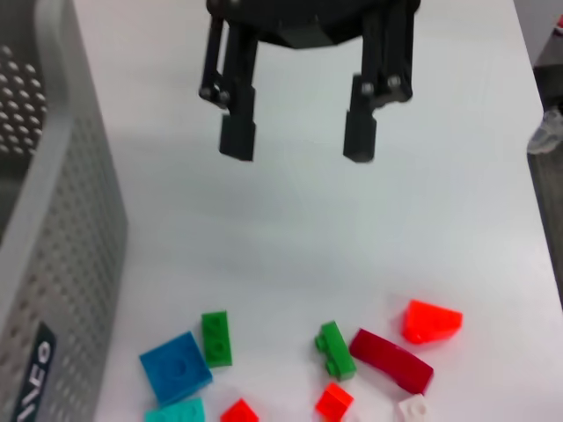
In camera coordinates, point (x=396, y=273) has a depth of 35.5 centimeters.
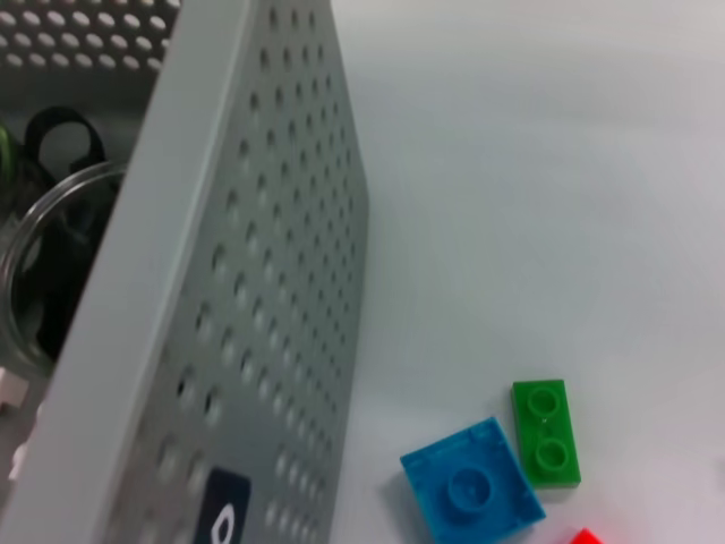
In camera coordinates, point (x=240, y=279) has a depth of 11.6 centimeters.
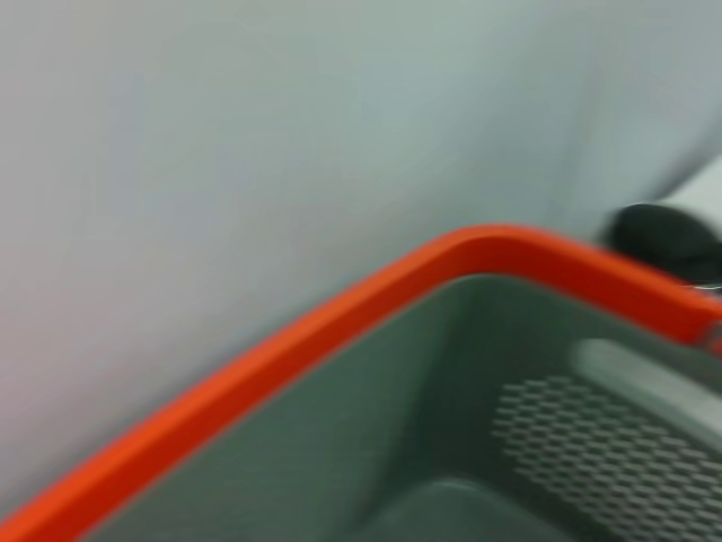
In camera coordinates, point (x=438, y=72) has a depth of 31.9 centimeters.
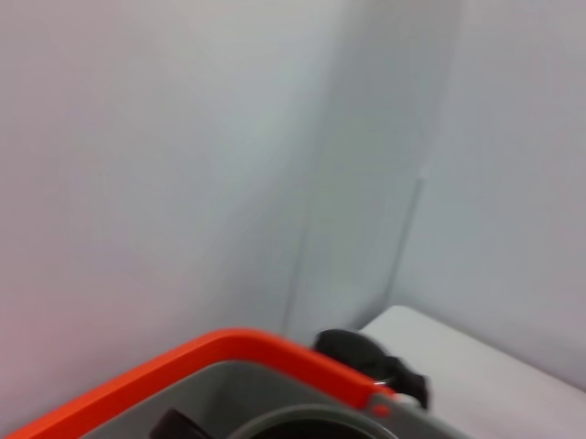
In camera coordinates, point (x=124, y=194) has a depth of 34.0 centimeters.
